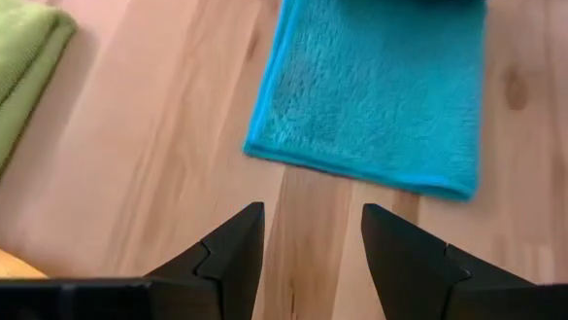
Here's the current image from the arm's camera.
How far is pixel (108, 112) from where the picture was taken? ~199 millimetres
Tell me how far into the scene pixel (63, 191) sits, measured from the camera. ~183 millimetres
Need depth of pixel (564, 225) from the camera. ~196 millimetres
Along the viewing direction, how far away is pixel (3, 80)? ~181 millimetres
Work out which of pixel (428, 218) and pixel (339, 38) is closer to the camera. pixel (428, 218)
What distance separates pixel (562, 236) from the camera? ~193 millimetres
